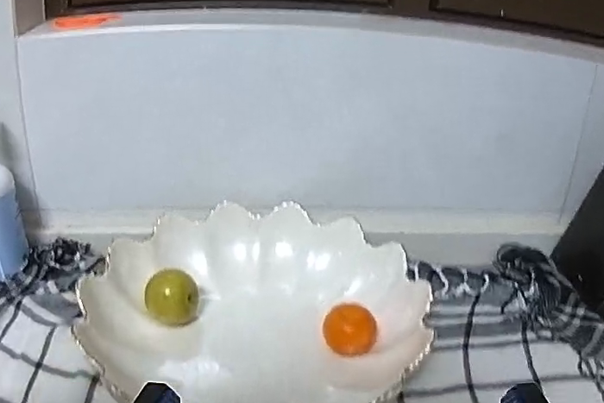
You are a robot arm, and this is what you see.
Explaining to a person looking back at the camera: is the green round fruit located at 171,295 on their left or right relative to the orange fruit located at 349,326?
right
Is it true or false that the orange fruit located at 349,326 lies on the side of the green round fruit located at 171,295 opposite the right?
false
